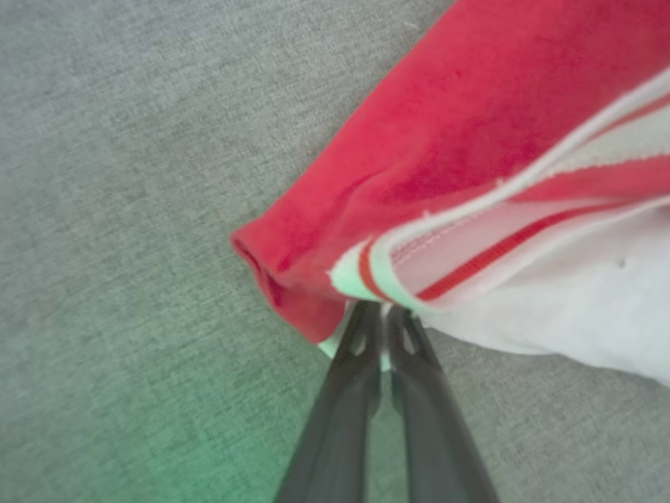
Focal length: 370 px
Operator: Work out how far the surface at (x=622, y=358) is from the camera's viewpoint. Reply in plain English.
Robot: The surface at (x=622, y=358) has a depth from the camera of 8.2 cm.
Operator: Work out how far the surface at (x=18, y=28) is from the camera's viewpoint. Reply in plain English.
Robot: The surface at (x=18, y=28) has a depth from the camera of 11.9 cm.
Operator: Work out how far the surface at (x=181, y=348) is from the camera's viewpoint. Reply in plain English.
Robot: The surface at (x=181, y=348) has a depth from the camera of 10.1 cm.
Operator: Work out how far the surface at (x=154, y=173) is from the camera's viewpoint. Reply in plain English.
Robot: The surface at (x=154, y=173) has a depth from the camera of 10.7 cm.
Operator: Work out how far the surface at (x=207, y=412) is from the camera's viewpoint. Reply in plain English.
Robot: The surface at (x=207, y=412) has a depth from the camera of 9.9 cm.
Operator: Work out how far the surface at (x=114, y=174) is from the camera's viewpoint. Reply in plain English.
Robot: The surface at (x=114, y=174) has a depth from the camera of 10.8 cm.
